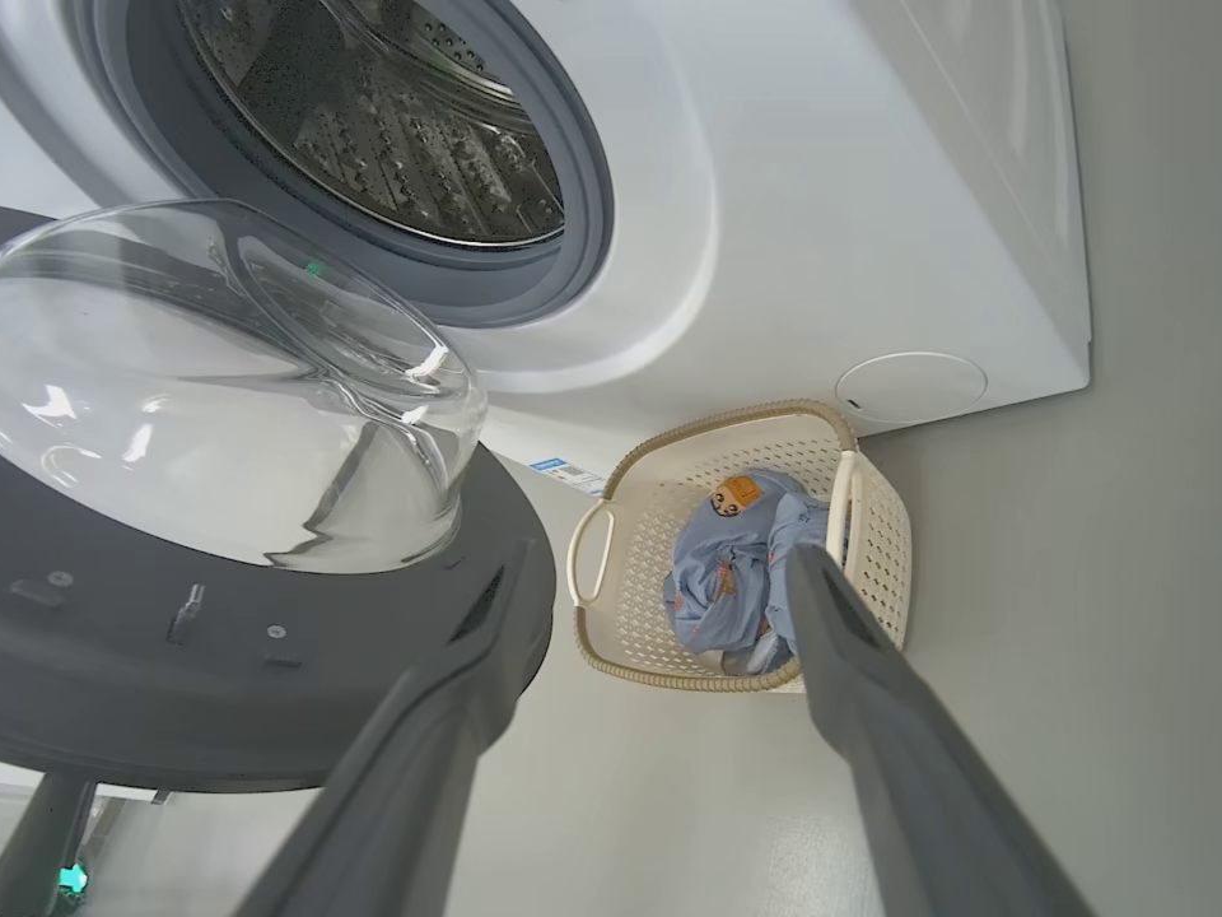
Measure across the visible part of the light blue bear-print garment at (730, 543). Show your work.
Physical size ~ 16.4 cm
Opposite edges: (697, 652), (753, 470)
Apparent size = sqrt((753 - 697)**2 + (652 - 470)**2) = 190 px
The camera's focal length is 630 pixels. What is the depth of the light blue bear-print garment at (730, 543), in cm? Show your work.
Distance from the camera = focal length * physical size / apparent size = 630 * 16.4 / 190 = 54.4 cm
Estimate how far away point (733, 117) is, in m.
0.293
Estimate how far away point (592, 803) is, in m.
0.651
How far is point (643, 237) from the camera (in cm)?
40.4
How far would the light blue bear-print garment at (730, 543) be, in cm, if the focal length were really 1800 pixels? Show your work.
Distance from the camera = focal length * physical size / apparent size = 1800 * 16.4 / 190 = 155.4 cm
